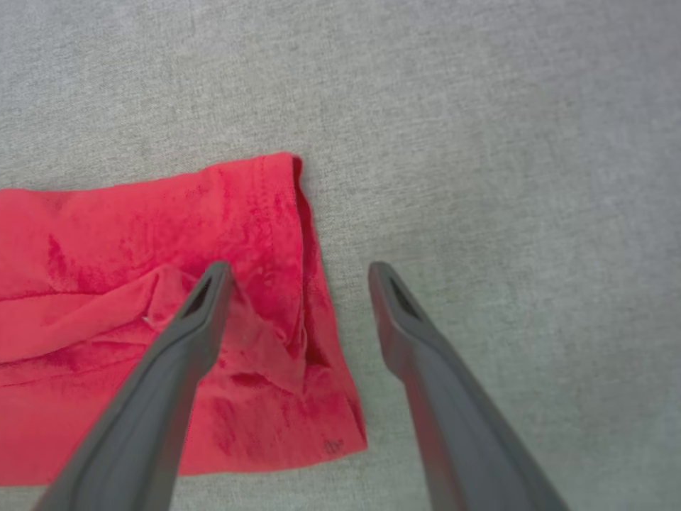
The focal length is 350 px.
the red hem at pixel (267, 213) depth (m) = 0.135
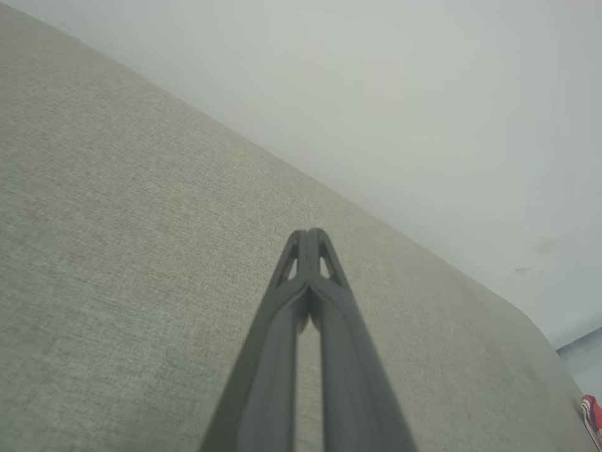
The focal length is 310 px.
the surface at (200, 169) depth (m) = 0.293
